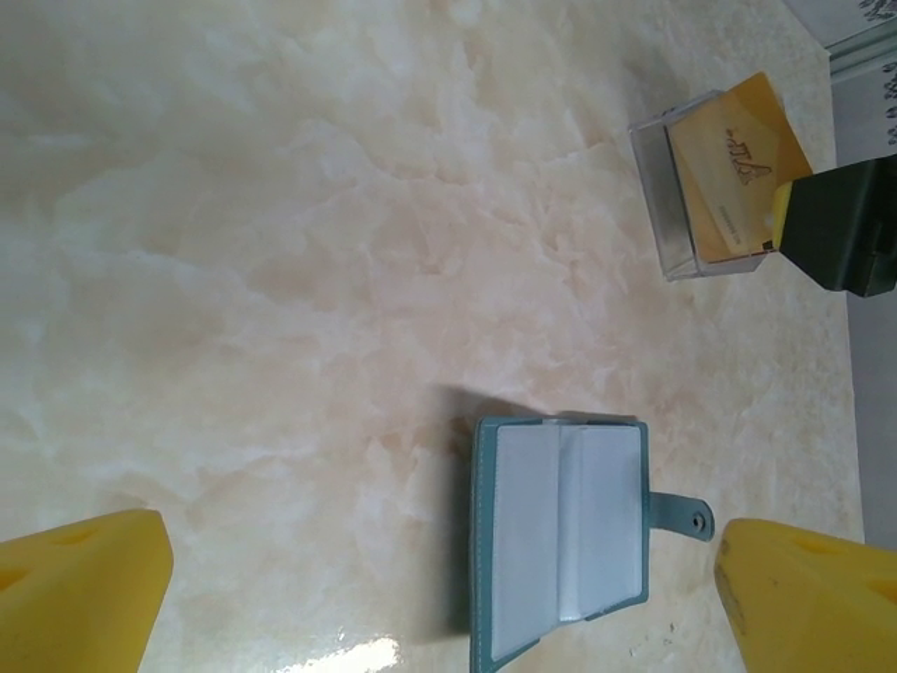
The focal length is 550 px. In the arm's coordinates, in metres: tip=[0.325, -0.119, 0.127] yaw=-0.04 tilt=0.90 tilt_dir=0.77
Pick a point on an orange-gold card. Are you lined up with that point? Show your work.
Orange-gold card: pixel (736, 147)
Spot straight below the gripper: (214, 484)
Gap right in the picture ≈ 0.262 m
Gap up in the picture ≈ 0.181 m
Picture right, in the arm's axes = (cos(yaw), sin(yaw)) = (cos(-0.04), sin(-0.04)) = (0.999, -0.040)
Picture up, in the arm's axes = (-sin(yaw), cos(yaw)) = (0.040, 0.999)
Move = gap right × picture right + gap up × picture up = 0.262 × (0.999, -0.040) + 0.181 × (0.040, 0.999) = (0.269, 0.170) m
New position = tip + move = (0.325, -0.119) + (0.269, 0.170) = (0.594, 0.051) m
Distance to move = √(0.269² + 0.170²) = 0.318 m
Lined up (within 0.02 m)? 0.318 ≥ 0.02, so no
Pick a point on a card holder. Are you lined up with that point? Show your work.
Card holder: pixel (565, 508)
Spot straight below the gripper: (214, 484)
Gap right in the picture ≈ 0.168 m
Gap up in the picture ≈ -0.021 m
Picture right, in the arm's axes = (cos(yaw), sin(yaw)) = (cos(-0.04), sin(-0.04)) = (0.999, -0.040)
Picture up, in the arm's axes = (-sin(yaw), cos(yaw)) = (0.040, 0.999)
Move = gap right × picture right + gap up × picture up = 0.168 × (0.999, -0.040) + (-0.021) × (0.040, 0.999) = (0.167, -0.028) m
New position = tip + move = (0.325, -0.119) + (0.167, -0.028) = (0.492, -0.147) m
Distance to move = √(0.167² + (-0.028)²) = 0.169 m
Lined up (within 0.02 m)? 0.169 ≥ 0.02, so no
